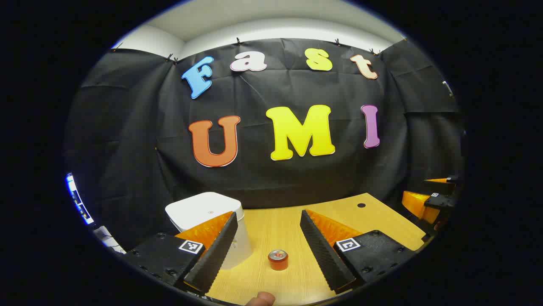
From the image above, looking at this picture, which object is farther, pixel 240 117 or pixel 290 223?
pixel 240 117

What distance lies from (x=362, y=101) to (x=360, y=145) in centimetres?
32.9

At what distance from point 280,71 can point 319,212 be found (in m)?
0.956

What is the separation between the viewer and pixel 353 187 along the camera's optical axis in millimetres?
714

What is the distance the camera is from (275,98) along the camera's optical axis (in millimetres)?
680

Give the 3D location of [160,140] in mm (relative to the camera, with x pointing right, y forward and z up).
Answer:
(-699, 643, 113)

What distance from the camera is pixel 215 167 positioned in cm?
67.3

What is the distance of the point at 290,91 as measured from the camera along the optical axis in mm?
679

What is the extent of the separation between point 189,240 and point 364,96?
40.84 inches

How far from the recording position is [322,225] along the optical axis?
0.100 m

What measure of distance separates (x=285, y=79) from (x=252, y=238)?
94.8cm

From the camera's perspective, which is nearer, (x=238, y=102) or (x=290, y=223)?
(x=290, y=223)

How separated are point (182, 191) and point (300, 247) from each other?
72.6 centimetres

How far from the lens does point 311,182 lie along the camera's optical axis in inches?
27.68

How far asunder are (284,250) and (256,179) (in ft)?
1.357

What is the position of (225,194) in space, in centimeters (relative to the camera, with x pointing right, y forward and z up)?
(-24.3, 68.3, -23.5)

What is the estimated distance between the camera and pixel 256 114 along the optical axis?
0.681 meters

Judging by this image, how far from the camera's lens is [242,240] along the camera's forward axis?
34.4 centimetres

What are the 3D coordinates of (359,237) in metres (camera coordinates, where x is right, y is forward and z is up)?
(0.062, 0.063, -0.063)

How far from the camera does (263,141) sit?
0.683 meters
